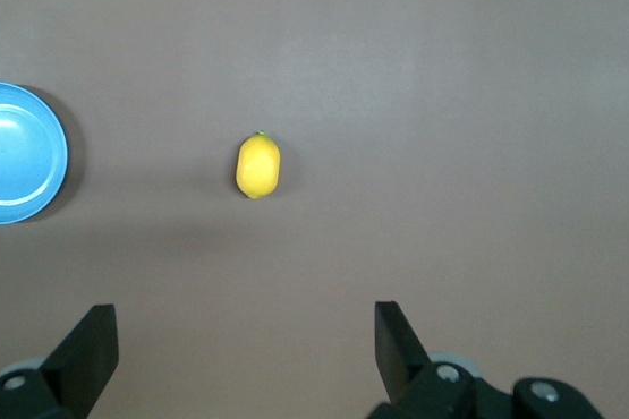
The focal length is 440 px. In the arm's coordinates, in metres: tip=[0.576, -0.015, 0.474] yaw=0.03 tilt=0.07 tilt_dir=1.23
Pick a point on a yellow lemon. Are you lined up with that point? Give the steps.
Yellow lemon: at (258, 157)
Where the gripper would land: (257, 177)
Error right in the image: about 0.003 m
Error up in the image: about 0.026 m
Image right, in the arm's axes = (cos(yaw), sin(yaw)) = (cos(0.03), sin(0.03)) = (1.000, 0.030)
Image up, in the arm's axes = (-sin(yaw), cos(yaw)) = (-0.030, 1.000)
Move = error right * image right + error up * image up = 0.003 * (1.000, 0.030) + 0.026 * (-0.030, 1.000) = (0.002, 0.026) m
New position = tip + move = (0.576, -0.015) + (0.002, 0.026) = (0.578, 0.011) m
Length of the move = sqrt(0.002^2 + 0.026^2) = 0.026 m
Lined up (within 0.02 m)? 0.026 >= 0.02, so no
